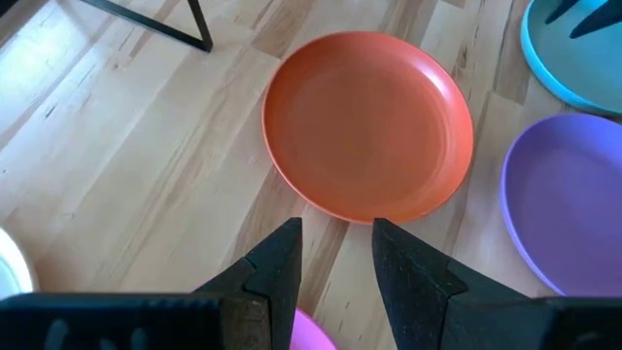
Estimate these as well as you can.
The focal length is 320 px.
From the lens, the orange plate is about 31.6 cm away.
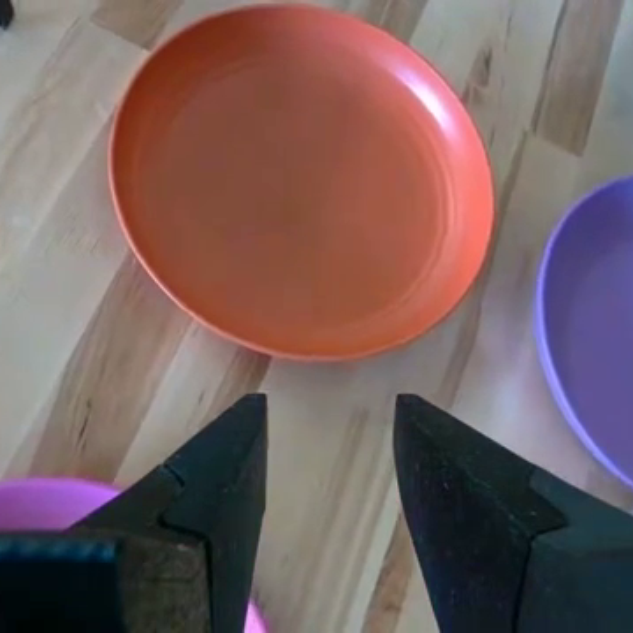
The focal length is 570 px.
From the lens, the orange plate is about 31.0 cm away.
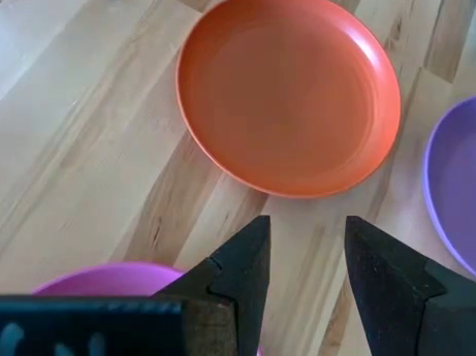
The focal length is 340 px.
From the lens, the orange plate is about 31.3 cm away.
